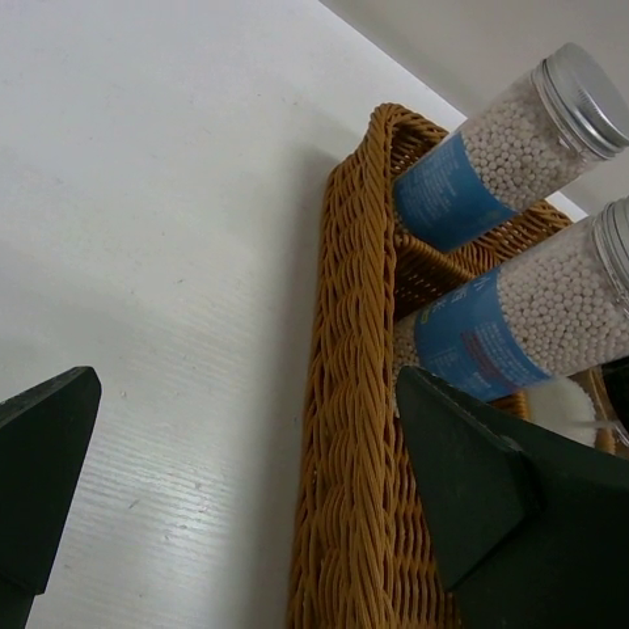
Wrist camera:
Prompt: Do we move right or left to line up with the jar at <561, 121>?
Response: right

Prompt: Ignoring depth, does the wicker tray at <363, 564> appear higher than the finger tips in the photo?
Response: no

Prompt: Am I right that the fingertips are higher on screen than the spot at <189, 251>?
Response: no

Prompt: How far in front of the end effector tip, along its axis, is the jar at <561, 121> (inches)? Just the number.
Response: 5.3

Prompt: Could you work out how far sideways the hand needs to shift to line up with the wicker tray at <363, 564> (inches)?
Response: 1.6 right

